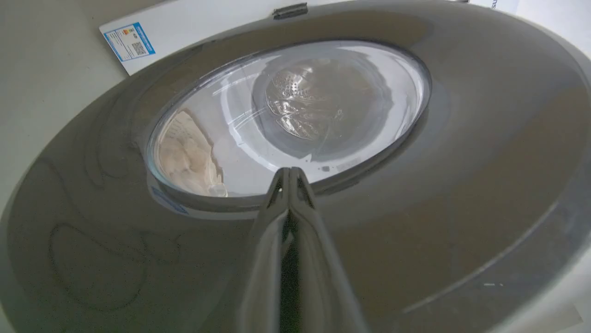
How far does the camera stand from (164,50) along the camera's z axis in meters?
0.528

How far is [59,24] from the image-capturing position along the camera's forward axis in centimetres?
42.3

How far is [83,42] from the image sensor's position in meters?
0.472

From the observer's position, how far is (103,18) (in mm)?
505

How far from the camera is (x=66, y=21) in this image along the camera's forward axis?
0.435m

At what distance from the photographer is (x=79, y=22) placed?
45.9 centimetres
